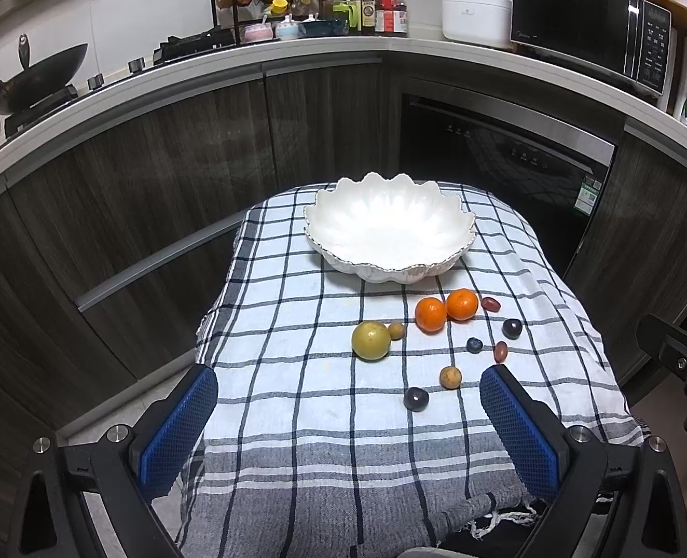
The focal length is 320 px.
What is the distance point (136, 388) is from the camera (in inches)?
30.69

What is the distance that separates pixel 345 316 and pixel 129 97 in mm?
548

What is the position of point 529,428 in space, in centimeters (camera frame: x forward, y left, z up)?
(7.2, -5.2, -4.2)

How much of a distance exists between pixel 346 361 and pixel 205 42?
82.4 cm

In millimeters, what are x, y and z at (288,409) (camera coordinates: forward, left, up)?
(335, 62, -147)

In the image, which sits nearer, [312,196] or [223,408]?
[223,408]

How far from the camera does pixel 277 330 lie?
42.6cm

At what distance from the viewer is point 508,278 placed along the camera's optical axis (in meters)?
0.478

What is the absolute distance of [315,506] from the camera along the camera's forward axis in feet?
0.820

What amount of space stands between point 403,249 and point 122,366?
0.799 m

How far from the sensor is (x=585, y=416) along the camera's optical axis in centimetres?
28.2

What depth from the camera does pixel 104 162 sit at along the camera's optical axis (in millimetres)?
456

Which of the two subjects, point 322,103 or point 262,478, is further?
point 322,103

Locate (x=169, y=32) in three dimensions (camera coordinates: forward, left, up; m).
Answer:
(0.721, 0.602, 0.842)

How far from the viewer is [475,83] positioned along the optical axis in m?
0.610

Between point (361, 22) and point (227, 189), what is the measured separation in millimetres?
715

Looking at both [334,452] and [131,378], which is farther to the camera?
[131,378]

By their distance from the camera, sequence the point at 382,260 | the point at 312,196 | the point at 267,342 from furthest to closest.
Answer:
the point at 312,196 > the point at 382,260 > the point at 267,342

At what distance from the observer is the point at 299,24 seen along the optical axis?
2.288ft

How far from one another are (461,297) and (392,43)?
721 mm

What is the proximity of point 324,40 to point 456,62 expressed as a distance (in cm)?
32.5

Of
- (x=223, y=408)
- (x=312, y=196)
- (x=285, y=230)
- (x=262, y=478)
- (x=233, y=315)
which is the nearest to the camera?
(x=262, y=478)

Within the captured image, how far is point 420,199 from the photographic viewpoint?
59.5 centimetres
